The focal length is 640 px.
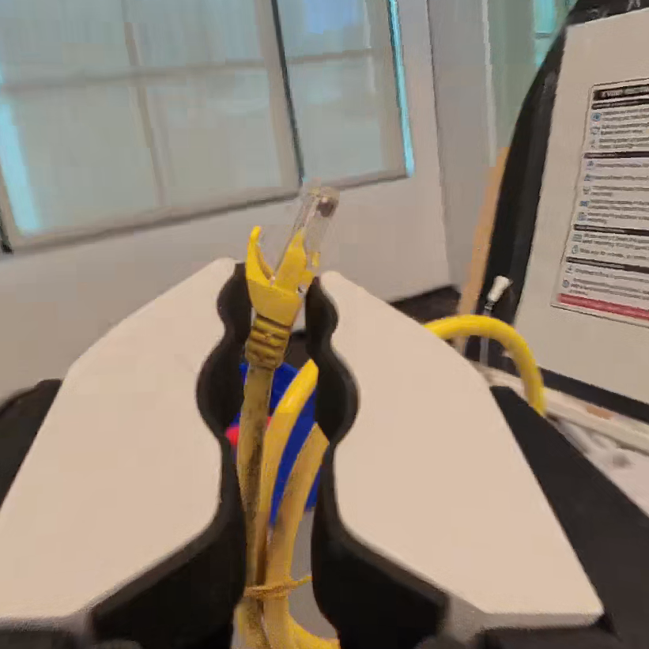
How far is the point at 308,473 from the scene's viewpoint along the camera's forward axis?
0.145 m

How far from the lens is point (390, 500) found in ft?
0.254

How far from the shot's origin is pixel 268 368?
138 millimetres

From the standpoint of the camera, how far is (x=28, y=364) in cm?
284.6

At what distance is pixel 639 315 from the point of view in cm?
47.5

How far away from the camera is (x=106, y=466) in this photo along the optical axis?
0.080 meters

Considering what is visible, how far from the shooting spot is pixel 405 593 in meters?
0.068

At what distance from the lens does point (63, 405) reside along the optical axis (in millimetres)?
88

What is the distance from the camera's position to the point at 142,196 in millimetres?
3047
